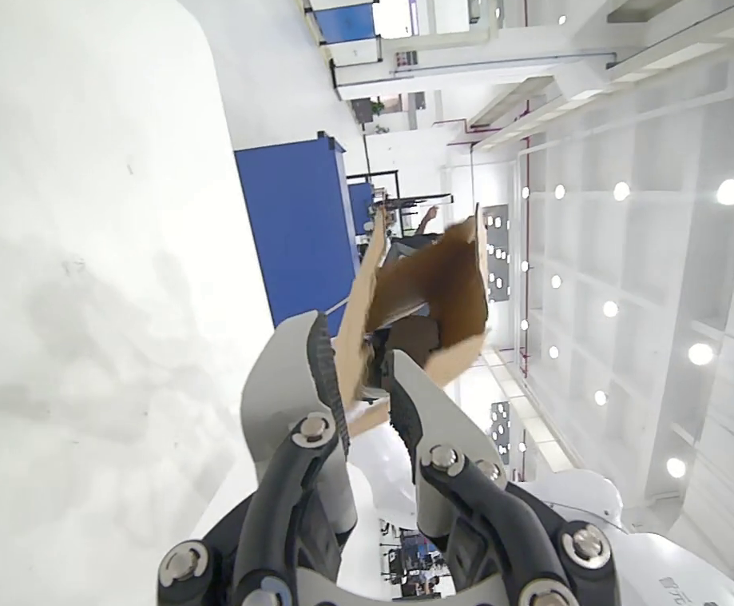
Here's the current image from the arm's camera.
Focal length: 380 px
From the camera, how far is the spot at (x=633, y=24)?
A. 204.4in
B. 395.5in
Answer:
A
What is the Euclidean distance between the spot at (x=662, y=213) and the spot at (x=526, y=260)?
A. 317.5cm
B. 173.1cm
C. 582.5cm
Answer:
A
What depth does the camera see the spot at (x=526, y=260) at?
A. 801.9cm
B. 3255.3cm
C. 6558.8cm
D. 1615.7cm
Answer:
A
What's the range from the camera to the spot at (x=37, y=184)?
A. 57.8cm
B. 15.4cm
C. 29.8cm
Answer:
C
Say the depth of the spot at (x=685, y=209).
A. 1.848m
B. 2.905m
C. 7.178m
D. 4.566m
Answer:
D
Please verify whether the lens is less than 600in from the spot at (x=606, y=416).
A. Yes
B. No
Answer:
A
